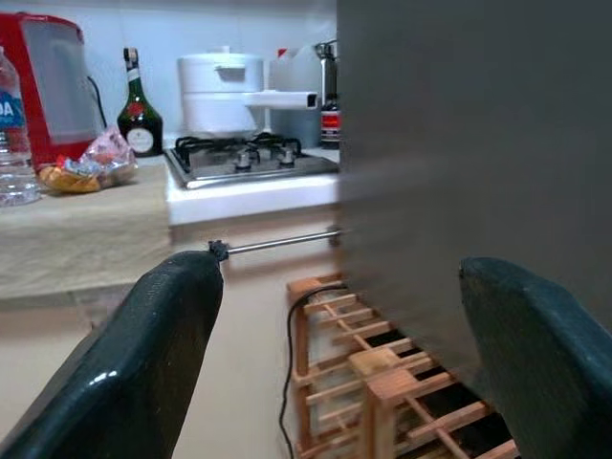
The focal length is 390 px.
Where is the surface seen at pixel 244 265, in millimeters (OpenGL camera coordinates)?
(-97, -53, -595)

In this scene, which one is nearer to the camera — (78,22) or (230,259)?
(230,259)

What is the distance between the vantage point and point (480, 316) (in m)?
0.091

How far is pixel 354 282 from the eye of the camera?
0.597 m

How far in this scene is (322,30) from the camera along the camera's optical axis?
1.026 metres

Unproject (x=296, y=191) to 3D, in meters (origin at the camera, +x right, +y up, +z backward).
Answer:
(-0.016, 0.057, -0.579)

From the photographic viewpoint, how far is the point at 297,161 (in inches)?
26.62

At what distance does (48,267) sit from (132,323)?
49.2 centimetres

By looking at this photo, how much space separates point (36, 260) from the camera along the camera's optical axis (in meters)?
0.460

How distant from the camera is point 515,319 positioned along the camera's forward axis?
0.247 ft

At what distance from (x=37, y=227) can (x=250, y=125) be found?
1.579 feet

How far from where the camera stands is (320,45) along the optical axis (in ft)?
2.969

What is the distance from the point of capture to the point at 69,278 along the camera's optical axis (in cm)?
47.7

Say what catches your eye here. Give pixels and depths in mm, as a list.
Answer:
- stove [245, 154]: 618 mm

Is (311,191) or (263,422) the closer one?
(311,191)

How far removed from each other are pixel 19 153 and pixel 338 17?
17.55 inches

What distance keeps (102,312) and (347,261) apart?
1.159 feet

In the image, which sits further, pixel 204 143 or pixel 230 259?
pixel 204 143
